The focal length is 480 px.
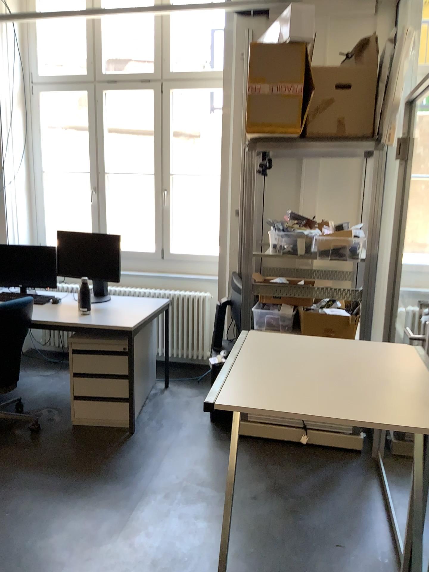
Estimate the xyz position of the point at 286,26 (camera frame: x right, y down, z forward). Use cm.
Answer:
(37, -128, 241)

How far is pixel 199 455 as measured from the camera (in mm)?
2879

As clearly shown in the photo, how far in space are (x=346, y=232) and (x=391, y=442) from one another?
1.35 metres

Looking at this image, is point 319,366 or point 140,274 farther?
point 140,274

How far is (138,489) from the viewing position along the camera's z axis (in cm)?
254

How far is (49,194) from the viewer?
4.61 m

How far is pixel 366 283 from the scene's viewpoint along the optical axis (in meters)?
2.92

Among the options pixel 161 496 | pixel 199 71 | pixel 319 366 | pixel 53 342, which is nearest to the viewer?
pixel 319 366

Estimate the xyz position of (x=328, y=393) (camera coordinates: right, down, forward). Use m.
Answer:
(0.29, 0.28, 1.19)

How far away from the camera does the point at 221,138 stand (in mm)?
3633

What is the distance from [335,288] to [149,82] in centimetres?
241

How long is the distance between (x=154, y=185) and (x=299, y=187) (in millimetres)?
1405

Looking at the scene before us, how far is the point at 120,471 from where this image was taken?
269 centimetres

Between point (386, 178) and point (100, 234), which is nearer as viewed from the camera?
point (386, 178)

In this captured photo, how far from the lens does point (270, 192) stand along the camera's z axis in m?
3.55

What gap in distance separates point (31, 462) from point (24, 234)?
229cm

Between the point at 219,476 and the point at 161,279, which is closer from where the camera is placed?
the point at 219,476

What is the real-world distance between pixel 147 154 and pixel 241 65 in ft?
4.10

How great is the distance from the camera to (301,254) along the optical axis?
288 cm

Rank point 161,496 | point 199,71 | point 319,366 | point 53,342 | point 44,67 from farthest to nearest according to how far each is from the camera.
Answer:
point 53,342
point 44,67
point 199,71
point 161,496
point 319,366

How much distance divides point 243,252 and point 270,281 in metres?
0.39

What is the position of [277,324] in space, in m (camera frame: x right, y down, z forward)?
(0.37, 0.26, 2.80)

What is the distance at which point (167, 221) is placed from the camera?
447cm
